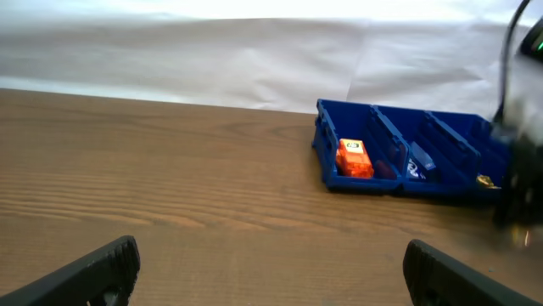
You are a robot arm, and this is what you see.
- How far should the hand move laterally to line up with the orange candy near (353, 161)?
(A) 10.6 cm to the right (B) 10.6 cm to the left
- (A)
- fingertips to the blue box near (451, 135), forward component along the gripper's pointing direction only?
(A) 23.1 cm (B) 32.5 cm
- (B)
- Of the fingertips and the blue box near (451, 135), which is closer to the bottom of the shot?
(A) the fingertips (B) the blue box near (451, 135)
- (A)
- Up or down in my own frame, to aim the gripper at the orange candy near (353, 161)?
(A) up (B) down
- (B)
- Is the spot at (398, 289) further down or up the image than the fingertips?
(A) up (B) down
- (B)
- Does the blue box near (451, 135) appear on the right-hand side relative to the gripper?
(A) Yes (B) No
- (A)
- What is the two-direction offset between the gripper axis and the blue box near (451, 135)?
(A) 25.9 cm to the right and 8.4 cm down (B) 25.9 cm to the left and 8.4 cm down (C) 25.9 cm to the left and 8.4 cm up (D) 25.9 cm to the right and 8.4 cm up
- (A)
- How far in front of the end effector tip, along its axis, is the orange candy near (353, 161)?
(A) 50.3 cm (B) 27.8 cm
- (B)
